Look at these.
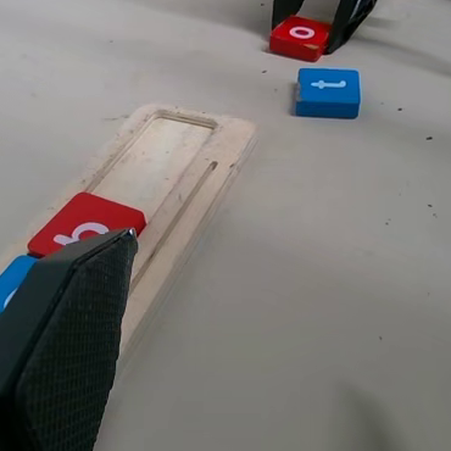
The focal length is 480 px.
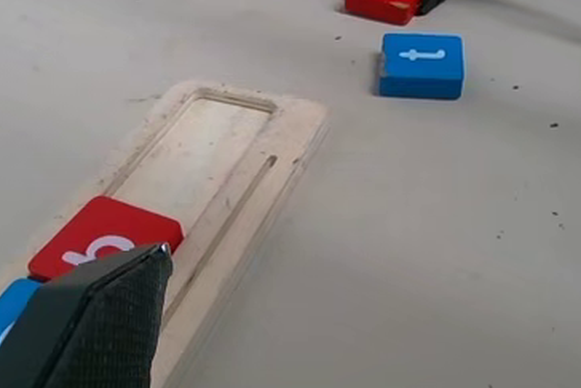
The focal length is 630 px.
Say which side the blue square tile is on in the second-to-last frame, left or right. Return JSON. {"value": "right"}
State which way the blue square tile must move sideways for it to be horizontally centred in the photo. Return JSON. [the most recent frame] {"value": "left"}
